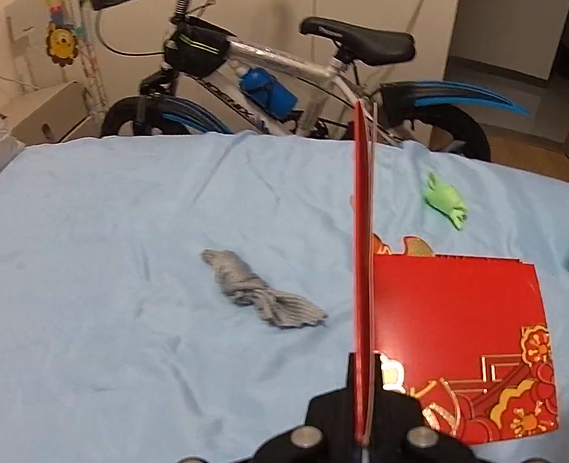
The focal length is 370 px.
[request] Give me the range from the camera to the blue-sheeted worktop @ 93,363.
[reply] 11.7 inches
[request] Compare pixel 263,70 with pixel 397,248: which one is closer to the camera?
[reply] pixel 397,248
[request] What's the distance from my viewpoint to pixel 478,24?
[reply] 83.3 inches
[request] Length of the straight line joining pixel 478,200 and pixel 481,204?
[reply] 0.3 inches
